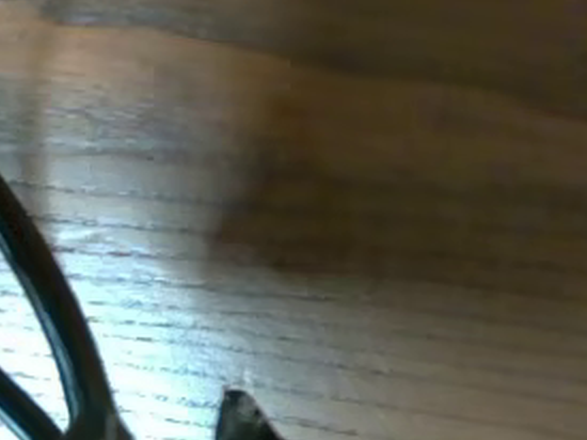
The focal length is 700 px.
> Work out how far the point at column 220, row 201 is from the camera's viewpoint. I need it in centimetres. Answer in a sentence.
In this image, the depth of the point at column 220, row 201 is roughly 11.9 cm.
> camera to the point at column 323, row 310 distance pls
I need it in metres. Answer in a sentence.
From where the picture was taken, the point at column 323, row 310 is about 0.124 m away.
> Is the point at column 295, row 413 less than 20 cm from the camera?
Yes.
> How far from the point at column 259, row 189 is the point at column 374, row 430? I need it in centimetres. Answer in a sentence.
The real-world distance between the point at column 374, row 430 and the point at column 259, row 189 is approximately 4.8 cm.
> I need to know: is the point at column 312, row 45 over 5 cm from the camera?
Yes.
